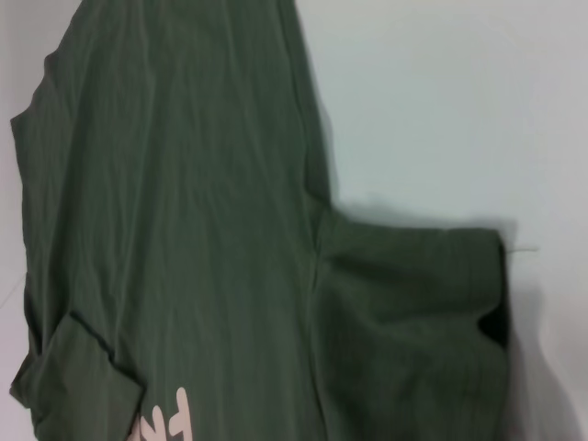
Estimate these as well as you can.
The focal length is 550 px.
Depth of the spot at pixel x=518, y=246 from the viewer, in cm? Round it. ~22 centimetres
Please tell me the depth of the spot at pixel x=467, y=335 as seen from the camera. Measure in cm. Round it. ~22 centimetres
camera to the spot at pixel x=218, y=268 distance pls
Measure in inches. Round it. ~15 inches
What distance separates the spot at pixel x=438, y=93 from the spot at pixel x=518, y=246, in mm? ~80 millimetres
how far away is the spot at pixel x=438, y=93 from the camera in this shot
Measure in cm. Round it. ~25 centimetres
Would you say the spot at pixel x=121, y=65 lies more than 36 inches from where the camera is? nope
